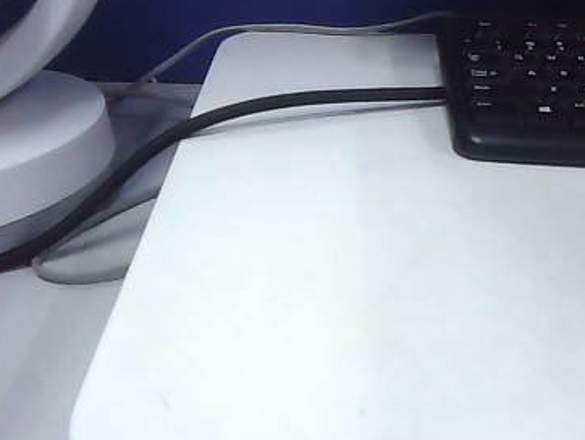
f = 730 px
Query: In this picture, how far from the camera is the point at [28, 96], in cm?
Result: 46.8 centimetres
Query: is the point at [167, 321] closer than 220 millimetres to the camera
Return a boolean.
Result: false
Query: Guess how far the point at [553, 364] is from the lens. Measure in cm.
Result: 25.0 centimetres
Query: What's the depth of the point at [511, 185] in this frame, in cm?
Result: 36.2 centimetres
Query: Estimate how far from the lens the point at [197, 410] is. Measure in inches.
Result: 9.3 inches
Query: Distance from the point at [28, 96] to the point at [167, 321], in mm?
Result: 250 millimetres
